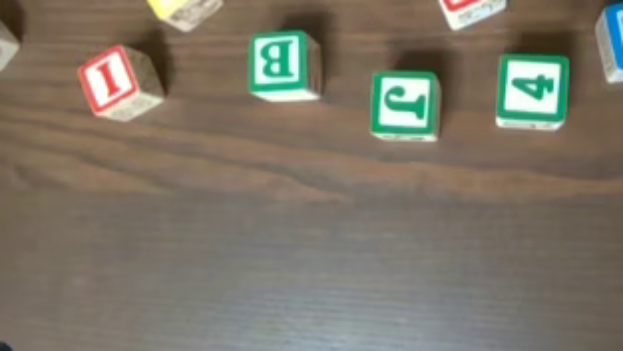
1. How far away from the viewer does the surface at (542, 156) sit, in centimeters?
Estimated at 31.3 centimeters.
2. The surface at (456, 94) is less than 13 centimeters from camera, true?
No.
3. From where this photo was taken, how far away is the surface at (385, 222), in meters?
Approximately 0.333 meters.
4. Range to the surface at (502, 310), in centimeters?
Maybe 31.6 centimeters.
